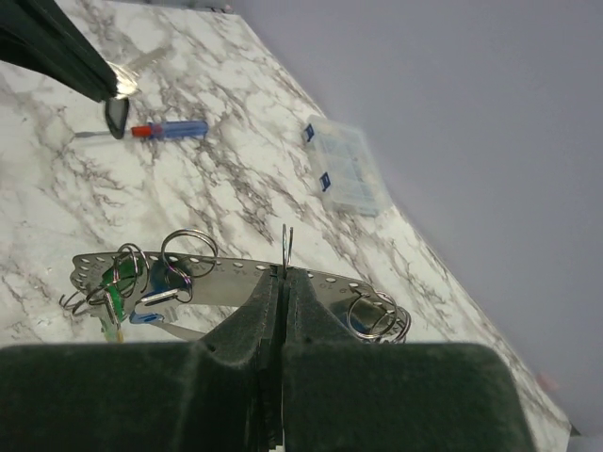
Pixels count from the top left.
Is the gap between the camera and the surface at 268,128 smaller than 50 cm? Nope
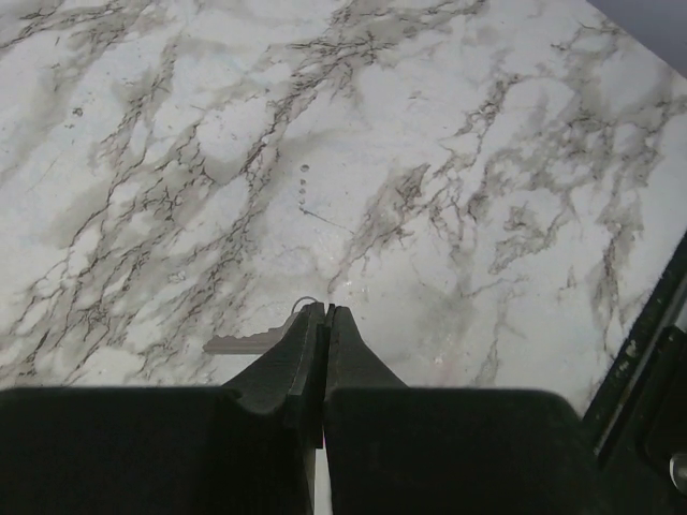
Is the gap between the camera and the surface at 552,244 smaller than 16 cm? Nope
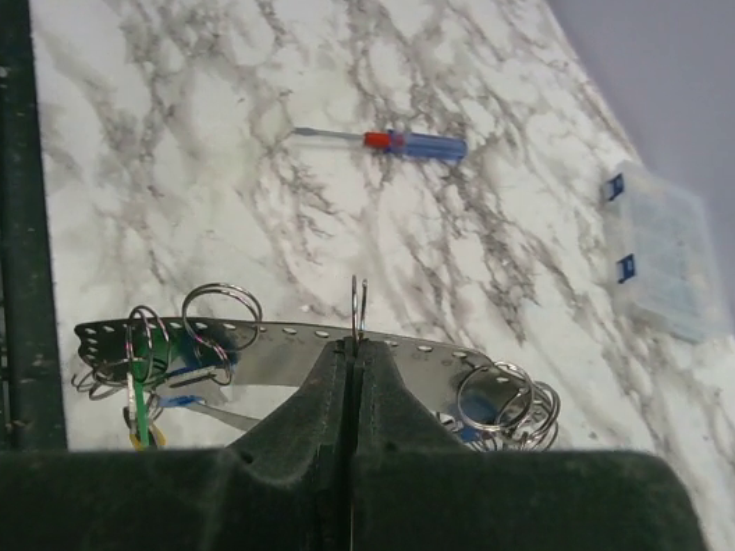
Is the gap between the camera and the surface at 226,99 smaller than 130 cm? Yep
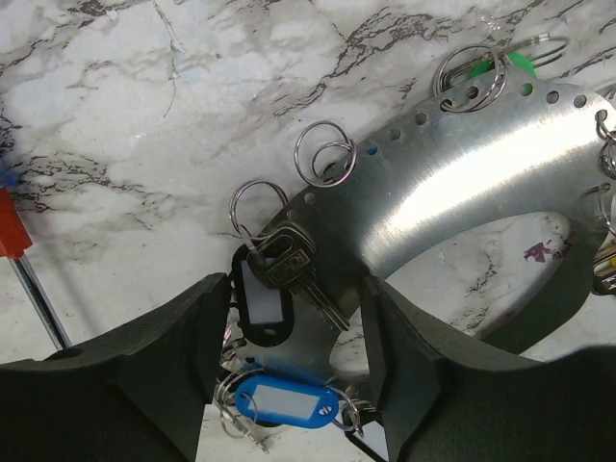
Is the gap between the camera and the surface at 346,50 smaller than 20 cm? Yep
